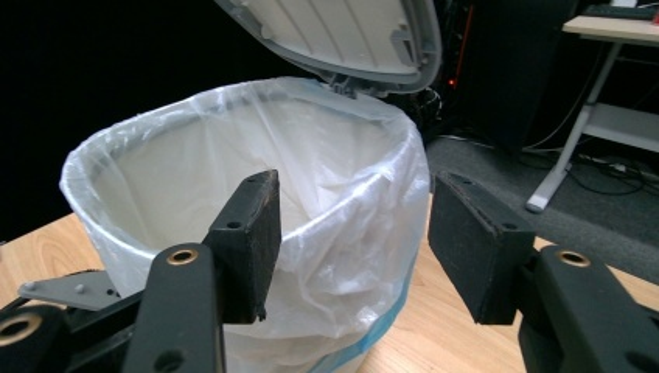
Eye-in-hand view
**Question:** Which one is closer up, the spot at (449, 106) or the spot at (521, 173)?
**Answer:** spot at (521, 173)

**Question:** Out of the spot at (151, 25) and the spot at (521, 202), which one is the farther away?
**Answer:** spot at (521, 202)

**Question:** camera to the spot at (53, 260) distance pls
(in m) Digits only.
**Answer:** 0.465

